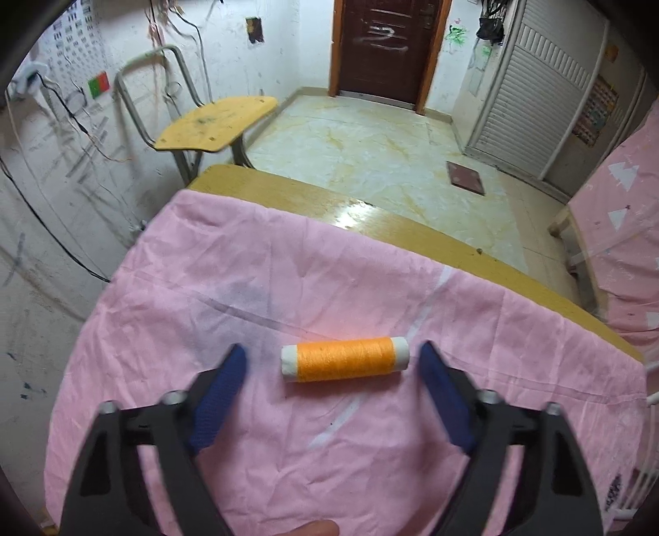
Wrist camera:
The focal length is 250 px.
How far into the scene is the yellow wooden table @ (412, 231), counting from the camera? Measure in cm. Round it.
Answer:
Close to 17cm.
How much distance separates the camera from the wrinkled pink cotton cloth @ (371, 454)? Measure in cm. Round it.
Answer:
10cm or so.
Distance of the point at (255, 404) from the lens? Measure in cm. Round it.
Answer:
I'd estimate 11cm.
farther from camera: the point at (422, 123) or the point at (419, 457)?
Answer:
The point at (422, 123) is the farther one.
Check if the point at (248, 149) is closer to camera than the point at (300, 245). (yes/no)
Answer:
no
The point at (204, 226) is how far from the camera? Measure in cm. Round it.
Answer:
Around 15cm.
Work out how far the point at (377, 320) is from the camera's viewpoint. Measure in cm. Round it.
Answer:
I'd estimate 13cm.
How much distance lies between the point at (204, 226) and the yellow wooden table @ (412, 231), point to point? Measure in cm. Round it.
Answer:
roughly 14cm
